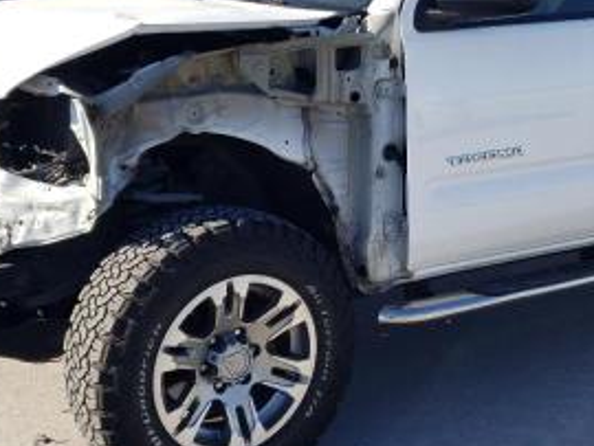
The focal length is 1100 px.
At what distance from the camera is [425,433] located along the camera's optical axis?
383 centimetres

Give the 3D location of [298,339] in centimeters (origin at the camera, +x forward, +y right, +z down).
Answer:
(345, 1, 36)

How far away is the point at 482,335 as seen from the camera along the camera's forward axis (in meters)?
4.72

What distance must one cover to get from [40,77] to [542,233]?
5.94 ft

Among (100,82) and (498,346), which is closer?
(100,82)

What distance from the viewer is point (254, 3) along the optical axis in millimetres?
3857

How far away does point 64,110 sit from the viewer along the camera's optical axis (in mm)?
3366

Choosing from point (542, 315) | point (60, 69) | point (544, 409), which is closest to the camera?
point (60, 69)

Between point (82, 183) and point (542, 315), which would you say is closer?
point (82, 183)

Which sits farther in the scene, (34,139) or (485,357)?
(485,357)

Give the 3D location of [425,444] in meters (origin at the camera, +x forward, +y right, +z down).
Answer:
(3.75, 0.44, 0.75)

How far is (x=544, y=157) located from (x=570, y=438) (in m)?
0.98

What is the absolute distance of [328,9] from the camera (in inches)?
143

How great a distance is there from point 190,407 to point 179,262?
46 cm

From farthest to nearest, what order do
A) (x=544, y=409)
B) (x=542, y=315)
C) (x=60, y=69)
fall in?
(x=542, y=315) → (x=544, y=409) → (x=60, y=69)

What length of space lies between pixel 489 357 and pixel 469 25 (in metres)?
1.53

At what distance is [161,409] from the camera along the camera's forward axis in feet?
10.7

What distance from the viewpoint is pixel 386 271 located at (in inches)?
143

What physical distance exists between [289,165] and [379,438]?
3.25 ft

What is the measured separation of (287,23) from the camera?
322cm

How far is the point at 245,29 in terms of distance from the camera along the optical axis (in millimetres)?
3163

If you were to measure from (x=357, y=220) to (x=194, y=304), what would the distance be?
679 mm

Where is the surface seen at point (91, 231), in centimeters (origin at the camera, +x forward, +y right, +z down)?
(327, -59, 2)
